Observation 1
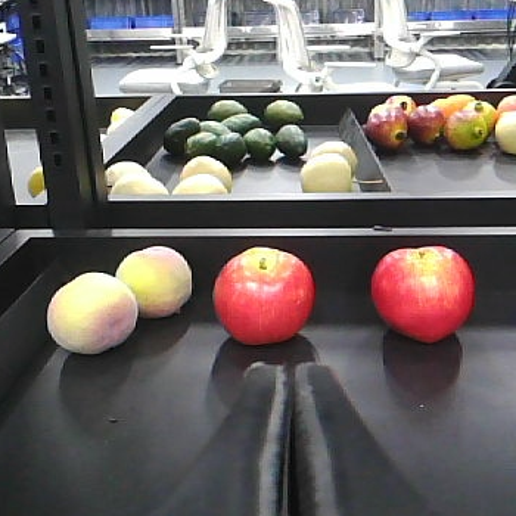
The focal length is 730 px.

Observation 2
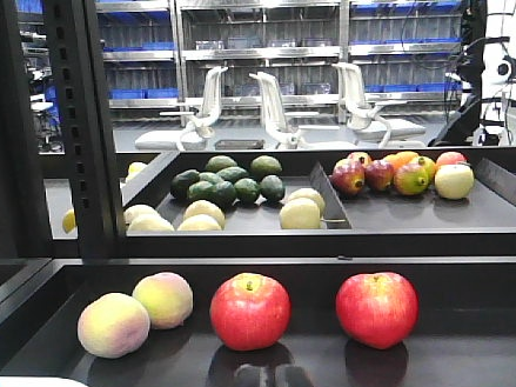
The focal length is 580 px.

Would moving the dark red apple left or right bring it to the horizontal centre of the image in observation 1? left
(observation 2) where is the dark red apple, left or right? right
